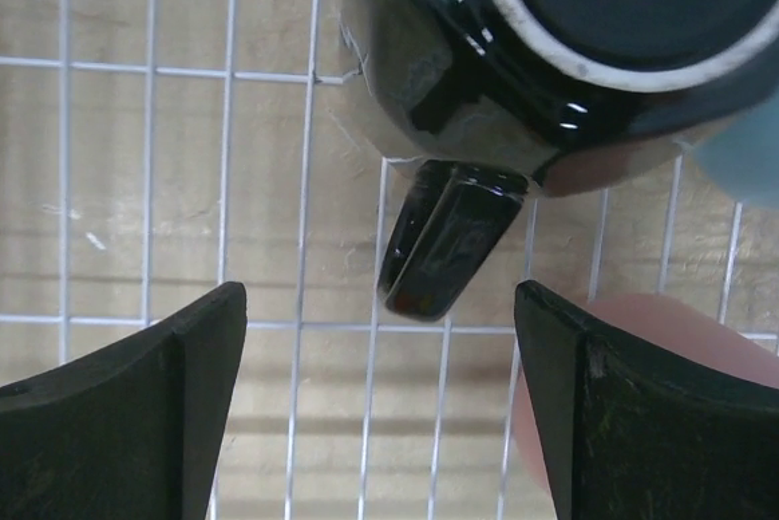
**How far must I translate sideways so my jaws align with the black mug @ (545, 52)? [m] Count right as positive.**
0.021

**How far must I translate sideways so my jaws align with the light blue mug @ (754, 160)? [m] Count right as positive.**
0.115

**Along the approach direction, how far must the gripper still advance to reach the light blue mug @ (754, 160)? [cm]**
3.7

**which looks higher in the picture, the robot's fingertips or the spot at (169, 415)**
the robot's fingertips

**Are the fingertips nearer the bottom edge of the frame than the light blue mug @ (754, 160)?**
yes

